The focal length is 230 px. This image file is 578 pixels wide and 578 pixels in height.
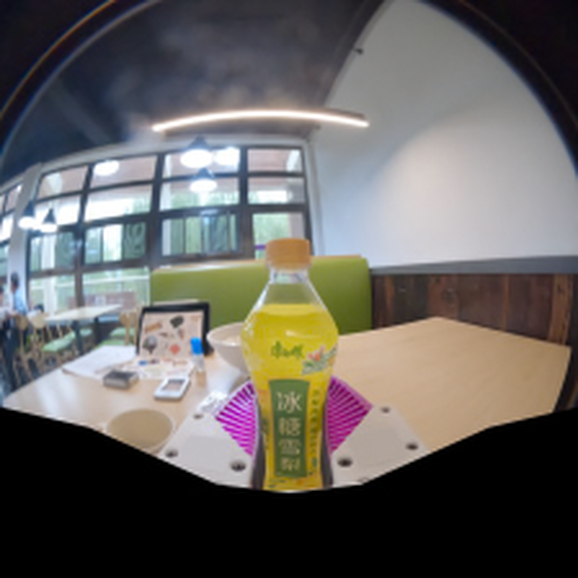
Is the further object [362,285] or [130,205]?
[130,205]

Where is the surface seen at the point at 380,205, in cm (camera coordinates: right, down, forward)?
(70.0, -64.1, 157.0)

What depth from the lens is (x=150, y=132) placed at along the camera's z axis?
2.168 m

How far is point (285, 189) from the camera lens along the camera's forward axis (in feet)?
10.453

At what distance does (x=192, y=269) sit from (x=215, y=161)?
8.300 feet

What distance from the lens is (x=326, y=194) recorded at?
265.8cm

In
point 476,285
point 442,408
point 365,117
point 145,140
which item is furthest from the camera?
point 145,140

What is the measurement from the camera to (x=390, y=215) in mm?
1457

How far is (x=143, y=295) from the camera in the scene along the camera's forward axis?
262.0cm

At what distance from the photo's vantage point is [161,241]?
8.789 ft

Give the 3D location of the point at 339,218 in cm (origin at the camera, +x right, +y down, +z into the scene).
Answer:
(54.2, -77.4, 238.3)

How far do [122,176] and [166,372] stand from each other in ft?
11.260

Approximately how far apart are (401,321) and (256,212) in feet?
8.477

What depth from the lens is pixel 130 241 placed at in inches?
98.19

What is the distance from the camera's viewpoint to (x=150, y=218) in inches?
102.16

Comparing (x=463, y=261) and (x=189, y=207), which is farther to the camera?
(x=189, y=207)

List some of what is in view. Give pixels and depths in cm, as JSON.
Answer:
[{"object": "green bench seat", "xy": [233, 292], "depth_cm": 120.6}, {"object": "pale worktop", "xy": [452, 362], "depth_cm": 38.0}, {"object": "tablet-like screen", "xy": [174, 328], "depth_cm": 61.9}, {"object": "ceiling strip light", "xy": [259, 114], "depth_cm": 92.1}]

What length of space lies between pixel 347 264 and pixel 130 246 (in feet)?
9.355
